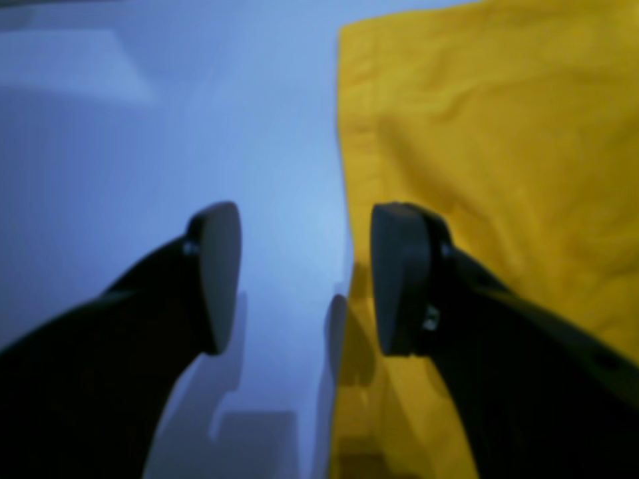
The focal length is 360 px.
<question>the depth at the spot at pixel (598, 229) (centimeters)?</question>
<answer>14.9 cm</answer>
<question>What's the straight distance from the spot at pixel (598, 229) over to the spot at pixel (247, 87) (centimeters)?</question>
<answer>20.3 cm</answer>
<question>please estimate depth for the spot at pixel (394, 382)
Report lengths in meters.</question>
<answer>0.158 m</answer>
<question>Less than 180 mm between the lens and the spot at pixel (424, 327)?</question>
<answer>yes</answer>
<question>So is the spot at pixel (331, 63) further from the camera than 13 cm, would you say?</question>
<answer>yes</answer>
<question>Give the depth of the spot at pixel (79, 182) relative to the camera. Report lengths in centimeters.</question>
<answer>26.0 cm</answer>
